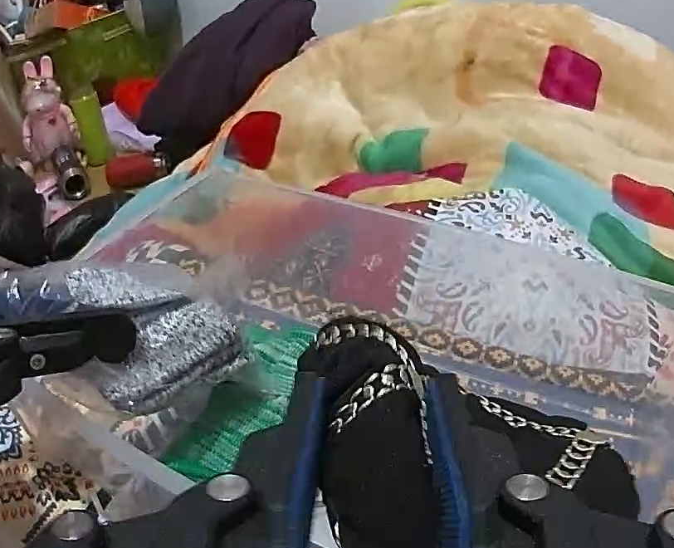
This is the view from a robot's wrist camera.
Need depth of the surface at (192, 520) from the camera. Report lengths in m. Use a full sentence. The surface at (192, 520) has a depth from the camera of 0.070 m.
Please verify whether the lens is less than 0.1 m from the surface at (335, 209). No
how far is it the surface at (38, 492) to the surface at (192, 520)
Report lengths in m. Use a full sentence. From the surface at (38, 492) to the surface at (192, 520) it is 0.180 m.
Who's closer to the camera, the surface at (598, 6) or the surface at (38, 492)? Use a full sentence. Between the surface at (598, 6) and the surface at (38, 492), the lens is nearest to the surface at (38, 492).
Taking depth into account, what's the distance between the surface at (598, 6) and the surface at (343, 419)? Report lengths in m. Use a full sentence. From the surface at (598, 6) to the surface at (343, 419) it is 1.547 m.
